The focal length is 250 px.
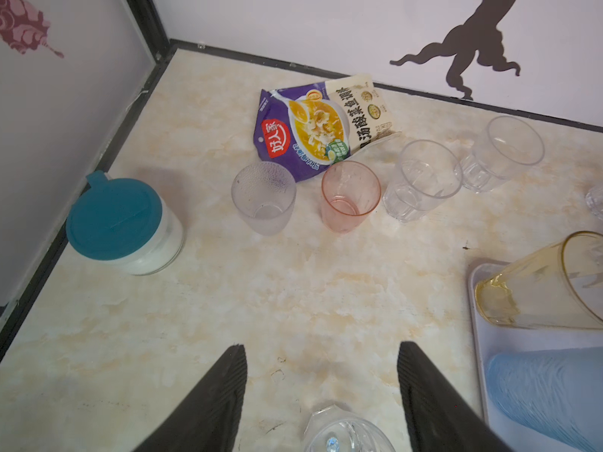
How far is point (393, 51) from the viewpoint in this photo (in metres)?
0.46

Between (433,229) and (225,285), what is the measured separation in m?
0.30

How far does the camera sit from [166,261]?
1.065 feet

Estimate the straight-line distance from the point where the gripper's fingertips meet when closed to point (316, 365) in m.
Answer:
0.23

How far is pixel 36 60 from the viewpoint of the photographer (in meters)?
0.34

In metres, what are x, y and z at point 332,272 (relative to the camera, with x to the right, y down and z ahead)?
(0.043, 0.058, 0.340)

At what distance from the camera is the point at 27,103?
336 mm

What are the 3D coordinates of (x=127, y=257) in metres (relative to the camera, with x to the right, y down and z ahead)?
(-0.171, 0.029, 0.266)

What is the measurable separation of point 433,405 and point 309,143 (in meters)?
0.38

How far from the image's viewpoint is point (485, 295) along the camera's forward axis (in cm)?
30.6

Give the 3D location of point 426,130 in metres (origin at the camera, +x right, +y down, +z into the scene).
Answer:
(0.231, -0.165, 0.445)

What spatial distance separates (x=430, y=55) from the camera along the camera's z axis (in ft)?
1.49

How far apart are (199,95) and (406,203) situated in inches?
15.16

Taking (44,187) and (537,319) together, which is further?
(44,187)

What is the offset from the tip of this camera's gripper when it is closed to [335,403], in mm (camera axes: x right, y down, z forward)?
(32, 137, 190)

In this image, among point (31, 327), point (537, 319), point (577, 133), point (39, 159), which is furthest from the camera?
point (577, 133)

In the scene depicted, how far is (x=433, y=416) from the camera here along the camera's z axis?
0.07 metres

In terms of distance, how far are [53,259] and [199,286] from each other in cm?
22.5

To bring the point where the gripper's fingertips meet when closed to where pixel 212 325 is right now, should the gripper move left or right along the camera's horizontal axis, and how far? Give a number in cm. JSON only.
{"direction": "left", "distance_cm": 11.0}

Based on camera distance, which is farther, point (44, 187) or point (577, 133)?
point (577, 133)

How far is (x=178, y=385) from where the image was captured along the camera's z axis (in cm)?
28.9

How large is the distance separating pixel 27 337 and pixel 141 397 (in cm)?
14.1

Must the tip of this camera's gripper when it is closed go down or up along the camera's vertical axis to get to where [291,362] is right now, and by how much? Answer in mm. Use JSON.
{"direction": "down", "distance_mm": 100}

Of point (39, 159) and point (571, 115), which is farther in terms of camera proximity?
point (571, 115)

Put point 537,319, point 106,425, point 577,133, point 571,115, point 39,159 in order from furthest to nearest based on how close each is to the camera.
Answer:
point 571,115, point 577,133, point 39,159, point 106,425, point 537,319

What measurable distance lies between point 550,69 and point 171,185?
703 mm

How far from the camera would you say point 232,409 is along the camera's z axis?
0.09 m
